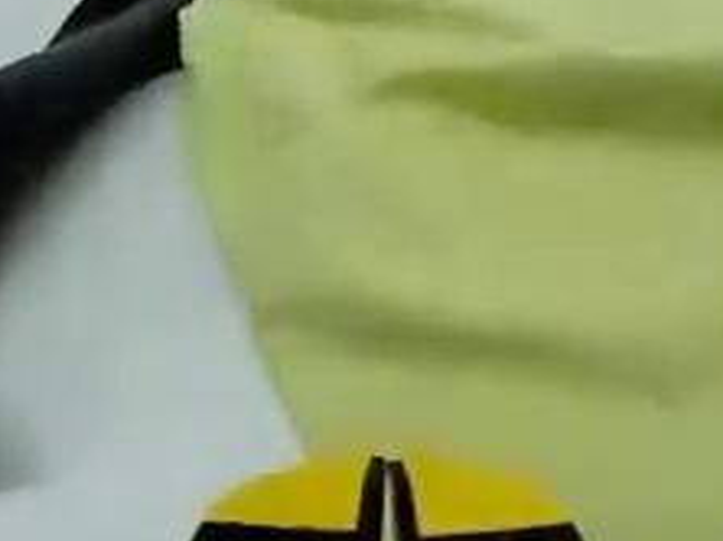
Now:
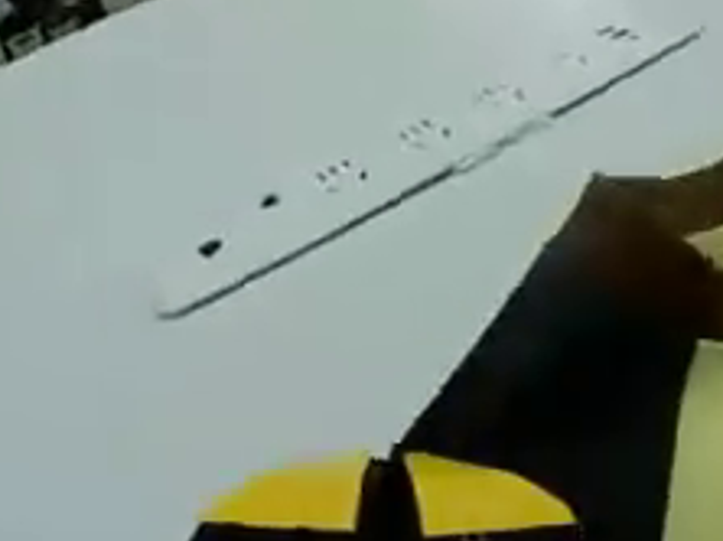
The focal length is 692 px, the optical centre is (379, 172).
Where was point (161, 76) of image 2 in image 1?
out of view
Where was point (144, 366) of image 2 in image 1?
out of view
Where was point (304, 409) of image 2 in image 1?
out of view
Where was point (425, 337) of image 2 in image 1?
out of view
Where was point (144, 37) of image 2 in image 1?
out of view
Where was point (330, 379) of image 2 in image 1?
out of view
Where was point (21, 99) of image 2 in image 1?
out of view
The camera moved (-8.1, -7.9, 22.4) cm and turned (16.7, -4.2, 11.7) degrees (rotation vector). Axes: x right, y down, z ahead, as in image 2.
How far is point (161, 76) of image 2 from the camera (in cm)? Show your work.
Same point in image 1: out of view, so can't triangulate
Depth by eye ~ 48.0 cm
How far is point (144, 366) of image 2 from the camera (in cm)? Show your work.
Same point in image 1: out of view, so can't triangulate
Depth by eye ~ 21.4 cm
